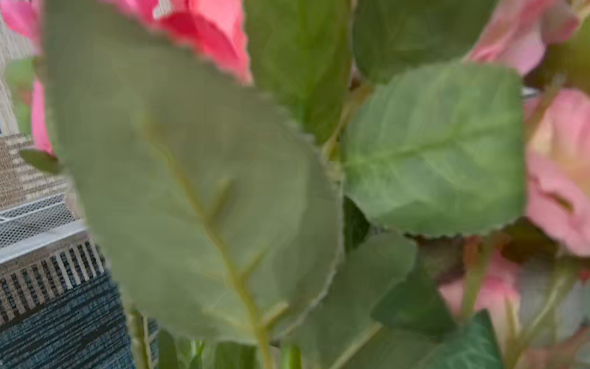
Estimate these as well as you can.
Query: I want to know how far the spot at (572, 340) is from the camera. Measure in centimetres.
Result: Depth: 10.6 cm.
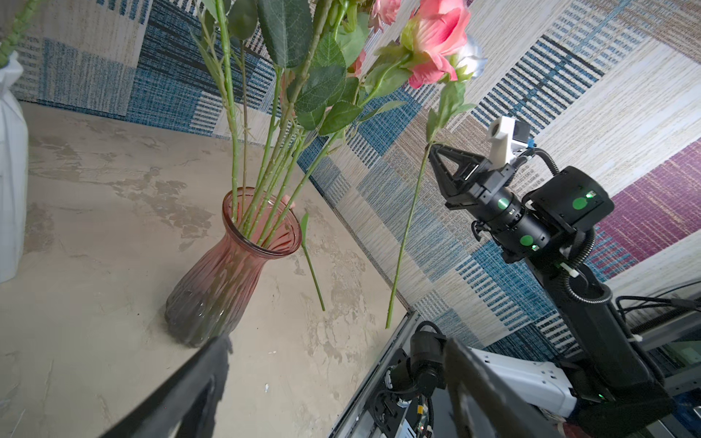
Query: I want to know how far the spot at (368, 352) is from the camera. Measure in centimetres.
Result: Depth: 55.6 cm.
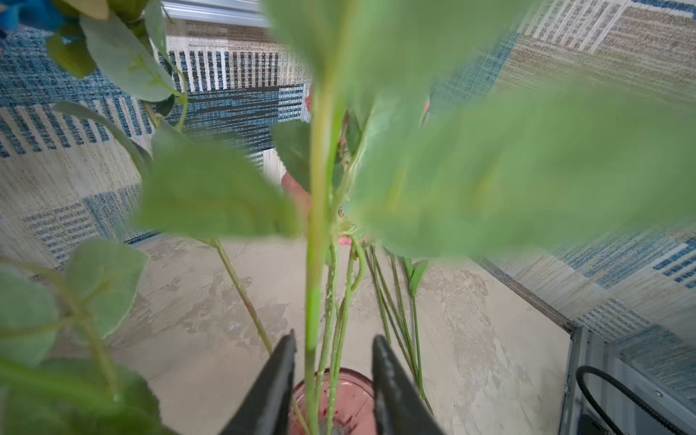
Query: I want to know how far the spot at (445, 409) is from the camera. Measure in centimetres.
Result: Depth: 38.5 cm.
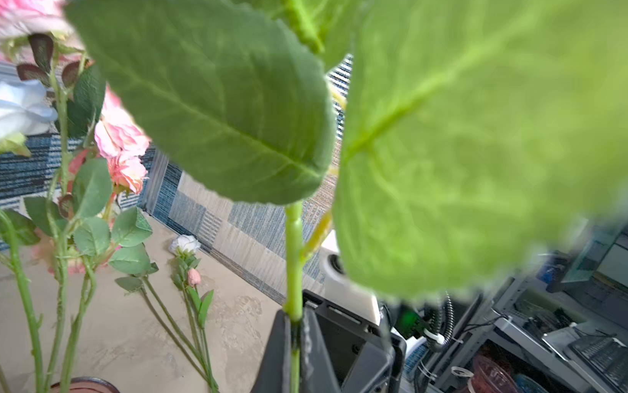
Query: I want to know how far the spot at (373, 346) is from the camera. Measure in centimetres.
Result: Depth: 20.4 cm.
